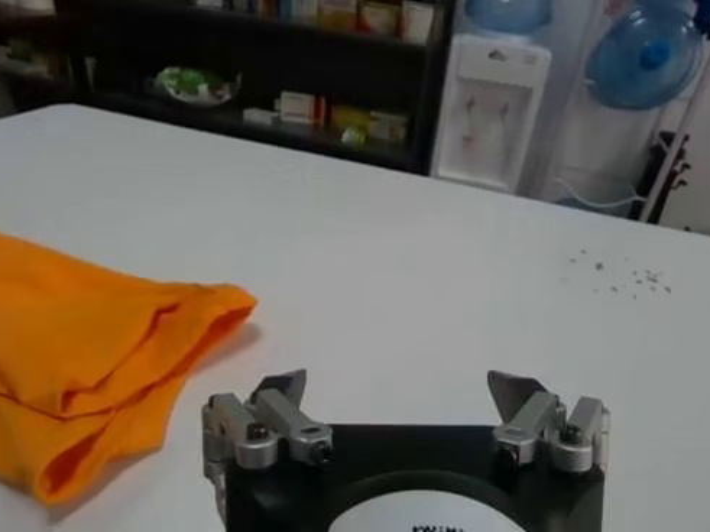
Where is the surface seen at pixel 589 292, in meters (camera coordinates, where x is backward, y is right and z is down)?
(-0.470, 0.239, 0.027)

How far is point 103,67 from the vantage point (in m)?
2.08

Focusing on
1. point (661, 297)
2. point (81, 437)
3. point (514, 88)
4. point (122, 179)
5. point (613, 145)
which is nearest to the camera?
point (81, 437)

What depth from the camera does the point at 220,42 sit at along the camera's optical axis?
79.59 inches

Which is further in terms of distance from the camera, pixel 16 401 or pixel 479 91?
pixel 479 91

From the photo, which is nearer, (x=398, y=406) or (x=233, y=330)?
(x=398, y=406)

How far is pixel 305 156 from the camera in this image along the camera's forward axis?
71.8 centimetres

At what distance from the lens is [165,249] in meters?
0.47

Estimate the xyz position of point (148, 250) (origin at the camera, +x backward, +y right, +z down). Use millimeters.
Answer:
(-470, -201, -15)

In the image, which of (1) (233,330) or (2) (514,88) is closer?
(1) (233,330)

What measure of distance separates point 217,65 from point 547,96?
4.531 ft

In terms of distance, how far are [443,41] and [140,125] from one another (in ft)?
4.12

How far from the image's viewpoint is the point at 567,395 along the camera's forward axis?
348mm

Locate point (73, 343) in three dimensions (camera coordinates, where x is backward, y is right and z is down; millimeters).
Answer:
(-332, -194, 53)

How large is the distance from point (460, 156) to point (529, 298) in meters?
1.24

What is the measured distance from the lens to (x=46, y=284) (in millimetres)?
391

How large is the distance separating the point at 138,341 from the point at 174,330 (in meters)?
0.03

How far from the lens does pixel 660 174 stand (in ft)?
4.85

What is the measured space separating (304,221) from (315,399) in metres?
0.26

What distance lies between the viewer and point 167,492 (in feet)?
0.88

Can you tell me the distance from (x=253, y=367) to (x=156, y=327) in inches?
3.06

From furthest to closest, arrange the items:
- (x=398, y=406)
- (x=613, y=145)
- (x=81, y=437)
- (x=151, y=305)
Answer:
(x=613, y=145) > (x=151, y=305) > (x=398, y=406) > (x=81, y=437)

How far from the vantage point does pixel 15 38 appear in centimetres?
230.7
